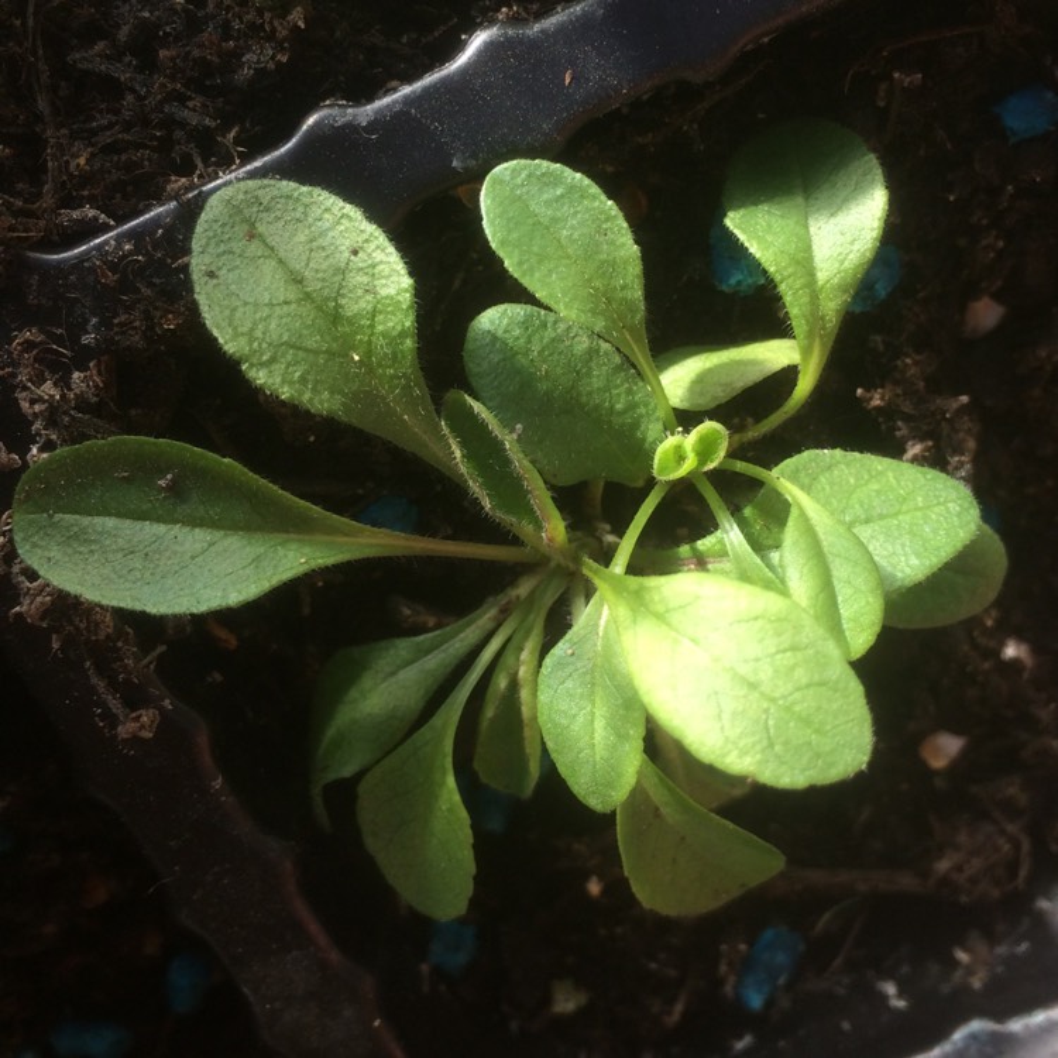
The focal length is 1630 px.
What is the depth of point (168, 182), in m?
0.095
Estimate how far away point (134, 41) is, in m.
0.098
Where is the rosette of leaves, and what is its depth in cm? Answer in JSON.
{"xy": [535, 460], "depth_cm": 9.4}
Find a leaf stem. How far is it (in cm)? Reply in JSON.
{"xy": [461, 549], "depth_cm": 10.1}
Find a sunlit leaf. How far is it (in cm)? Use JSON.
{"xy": [315, 308], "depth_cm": 9.1}
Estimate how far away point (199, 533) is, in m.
0.092
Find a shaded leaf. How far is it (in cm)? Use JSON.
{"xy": [175, 526], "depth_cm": 9.2}
